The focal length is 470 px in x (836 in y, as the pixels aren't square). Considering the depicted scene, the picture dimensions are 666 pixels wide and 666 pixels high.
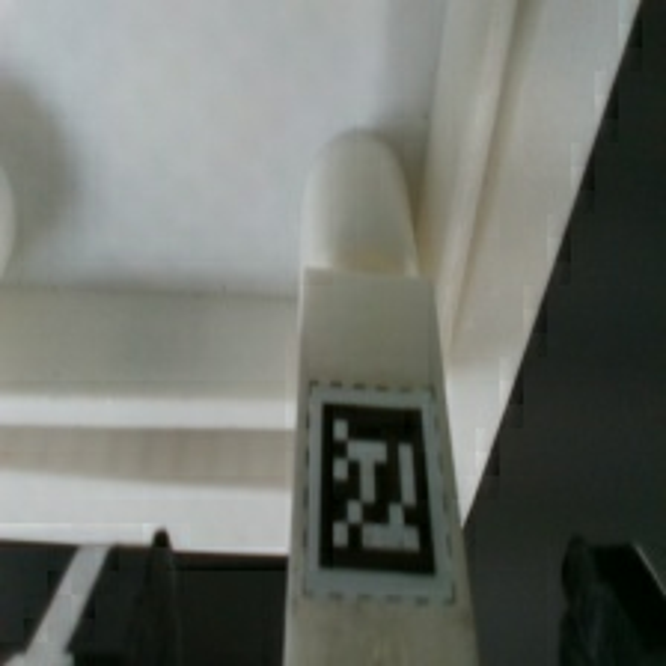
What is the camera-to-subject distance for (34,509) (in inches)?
5.90

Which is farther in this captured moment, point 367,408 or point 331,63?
point 331,63

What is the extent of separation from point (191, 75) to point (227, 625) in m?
0.17

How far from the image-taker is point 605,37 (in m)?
0.10

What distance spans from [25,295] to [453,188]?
0.420 ft

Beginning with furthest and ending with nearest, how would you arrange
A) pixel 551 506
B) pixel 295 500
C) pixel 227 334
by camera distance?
pixel 551 506, pixel 227 334, pixel 295 500

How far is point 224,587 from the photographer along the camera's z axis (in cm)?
22.4

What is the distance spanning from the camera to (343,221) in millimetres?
119

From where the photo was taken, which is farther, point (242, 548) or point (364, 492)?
point (242, 548)

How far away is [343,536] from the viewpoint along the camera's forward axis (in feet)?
0.27

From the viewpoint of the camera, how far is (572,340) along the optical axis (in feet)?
0.57

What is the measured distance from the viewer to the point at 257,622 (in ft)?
0.78

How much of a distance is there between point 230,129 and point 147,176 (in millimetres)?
26

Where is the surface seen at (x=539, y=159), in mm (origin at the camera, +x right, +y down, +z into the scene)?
(46, -22, 108)

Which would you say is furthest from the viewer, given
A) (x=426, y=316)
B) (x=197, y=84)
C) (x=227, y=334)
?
(x=227, y=334)

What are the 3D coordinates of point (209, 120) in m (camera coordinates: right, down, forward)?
(-0.035, -0.032, 0.129)

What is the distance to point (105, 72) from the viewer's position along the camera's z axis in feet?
0.40

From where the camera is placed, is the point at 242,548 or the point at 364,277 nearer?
the point at 364,277

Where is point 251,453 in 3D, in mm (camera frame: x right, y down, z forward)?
(-29, 24, 157)

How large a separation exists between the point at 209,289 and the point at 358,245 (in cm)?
5.8

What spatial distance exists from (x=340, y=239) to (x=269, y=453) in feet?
0.20

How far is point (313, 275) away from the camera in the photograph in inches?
4.22

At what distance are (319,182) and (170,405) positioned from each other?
0.06m
